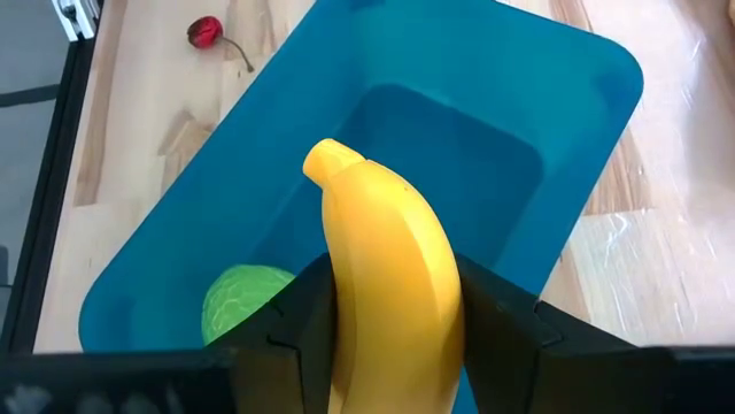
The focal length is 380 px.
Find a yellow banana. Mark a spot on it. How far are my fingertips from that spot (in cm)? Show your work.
Where the fingertips would meet: pixel (401, 269), depth ≈ 10.9 cm
Yellow banana: pixel (385, 292), depth ≈ 8.4 cm
Forward = object depth - fingertip depth = 8.4 - 10.9 = -2.5 cm
Right of the fingertips ≈ -0.6 cm
Down from the fingertips ≈ 0.1 cm
Straight-line distance = √(forward² + right² + down²) = √((-2.5)² + (-0.6)² + 0.1²) = 2.6 cm
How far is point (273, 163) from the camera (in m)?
0.173
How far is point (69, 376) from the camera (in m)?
0.034
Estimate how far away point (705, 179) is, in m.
0.174
